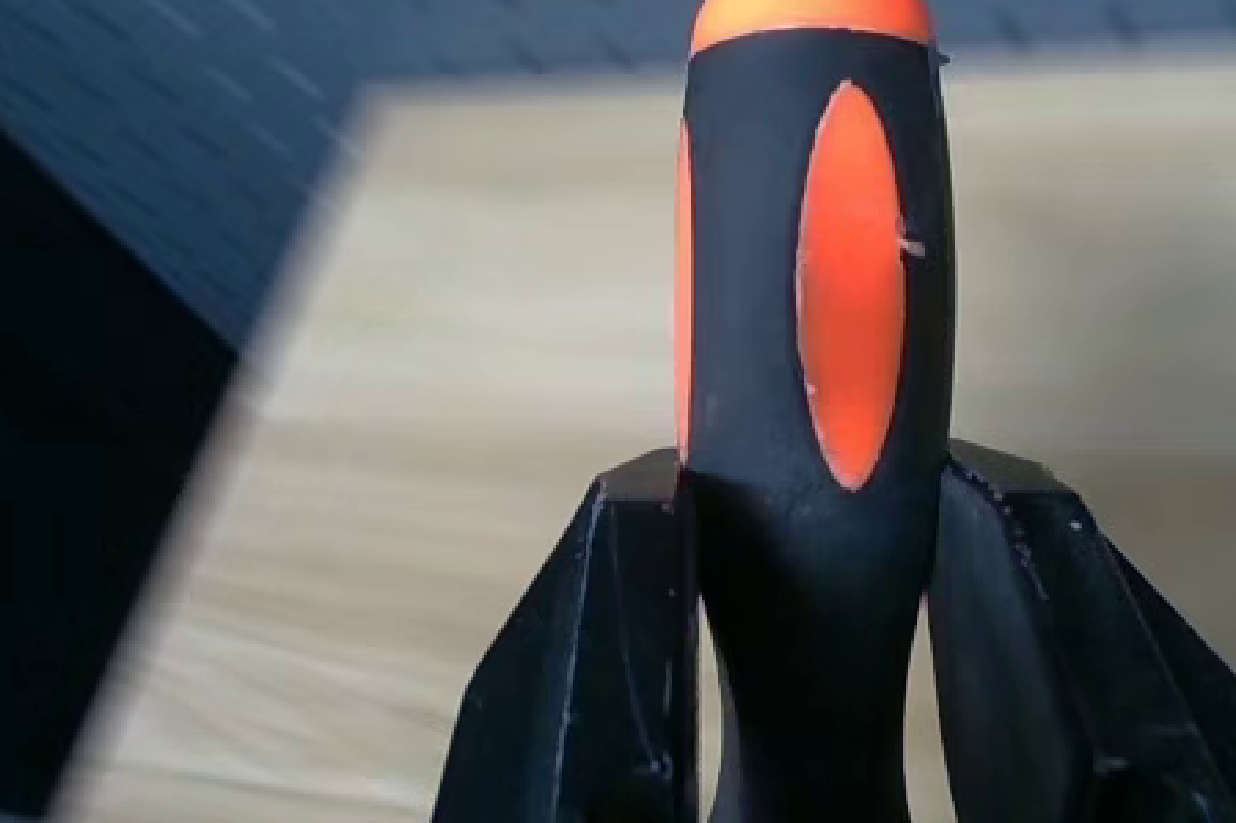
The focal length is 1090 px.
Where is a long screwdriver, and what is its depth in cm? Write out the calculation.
Position in the image: (816, 276)
Opposite edges: (681, 447), (945, 447)
Apparent span = 945 − 681 = 264 px
Real span ≈ 2.3 cm
Depth = focal length × real span ÷ apparent span = 1090 × 2.3 ÷ 264 = 9.5 cm
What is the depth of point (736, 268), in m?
0.09
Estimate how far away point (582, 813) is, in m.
0.06
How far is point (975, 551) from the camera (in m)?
0.09
